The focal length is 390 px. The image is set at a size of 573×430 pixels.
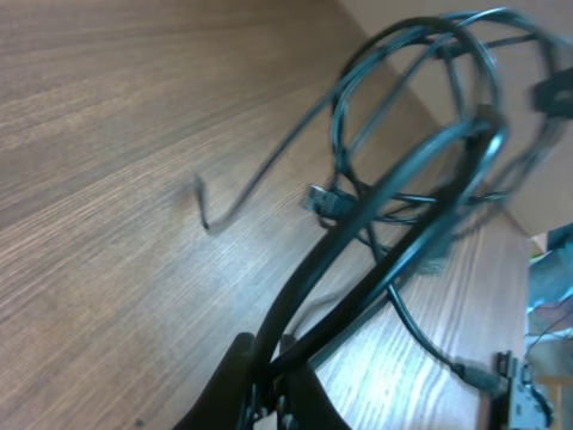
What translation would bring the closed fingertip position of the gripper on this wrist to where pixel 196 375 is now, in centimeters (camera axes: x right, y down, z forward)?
(-6.5, 9.2, 20.4)

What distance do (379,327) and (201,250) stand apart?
0.230m

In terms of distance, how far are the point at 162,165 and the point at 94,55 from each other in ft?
0.436

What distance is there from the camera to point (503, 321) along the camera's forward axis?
63.2cm

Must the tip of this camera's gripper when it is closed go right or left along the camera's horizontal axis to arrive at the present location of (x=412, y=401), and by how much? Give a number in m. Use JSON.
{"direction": "right", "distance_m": 0.144}

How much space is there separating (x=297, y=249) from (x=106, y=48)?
0.951 ft

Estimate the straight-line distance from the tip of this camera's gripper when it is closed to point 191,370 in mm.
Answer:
233

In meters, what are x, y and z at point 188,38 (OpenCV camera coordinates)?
(-0.121, -0.217, 0.470)

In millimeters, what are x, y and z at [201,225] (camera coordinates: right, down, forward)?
(-81, 10, 364)

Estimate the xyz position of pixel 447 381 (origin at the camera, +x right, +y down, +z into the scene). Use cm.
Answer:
(19.7, 20.5, 48.2)

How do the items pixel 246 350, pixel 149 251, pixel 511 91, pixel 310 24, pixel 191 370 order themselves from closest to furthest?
1. pixel 246 350
2. pixel 191 370
3. pixel 149 251
4. pixel 310 24
5. pixel 511 91

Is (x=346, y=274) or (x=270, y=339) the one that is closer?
(x=270, y=339)

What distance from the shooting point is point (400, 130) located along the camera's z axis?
0.713 metres

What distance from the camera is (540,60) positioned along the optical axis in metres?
0.707

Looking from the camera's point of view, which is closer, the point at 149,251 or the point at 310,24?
the point at 149,251

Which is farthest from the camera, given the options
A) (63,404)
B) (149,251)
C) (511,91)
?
(511,91)

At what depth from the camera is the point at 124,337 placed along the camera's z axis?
11.00 inches

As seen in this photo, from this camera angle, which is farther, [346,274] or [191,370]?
[346,274]

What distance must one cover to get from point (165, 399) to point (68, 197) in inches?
6.80

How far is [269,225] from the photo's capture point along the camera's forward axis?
41.6 centimetres

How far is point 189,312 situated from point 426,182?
19.31 inches

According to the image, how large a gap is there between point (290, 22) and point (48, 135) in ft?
1.543

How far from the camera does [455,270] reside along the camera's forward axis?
613mm

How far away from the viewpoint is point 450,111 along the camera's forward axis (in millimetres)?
825

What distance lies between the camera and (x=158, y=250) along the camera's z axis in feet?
1.070

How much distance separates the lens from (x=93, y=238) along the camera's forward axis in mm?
297

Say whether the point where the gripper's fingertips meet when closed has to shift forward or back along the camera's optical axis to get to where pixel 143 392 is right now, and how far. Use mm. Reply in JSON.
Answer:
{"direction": "forward", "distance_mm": 176}
